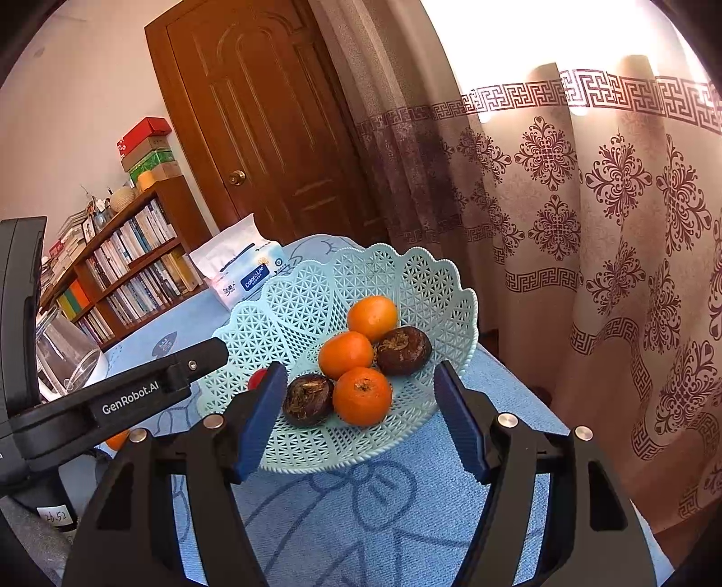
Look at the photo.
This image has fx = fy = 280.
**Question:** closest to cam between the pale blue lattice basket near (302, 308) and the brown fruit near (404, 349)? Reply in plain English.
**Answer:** That's the brown fruit.

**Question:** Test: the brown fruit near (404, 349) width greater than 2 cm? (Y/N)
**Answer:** Y

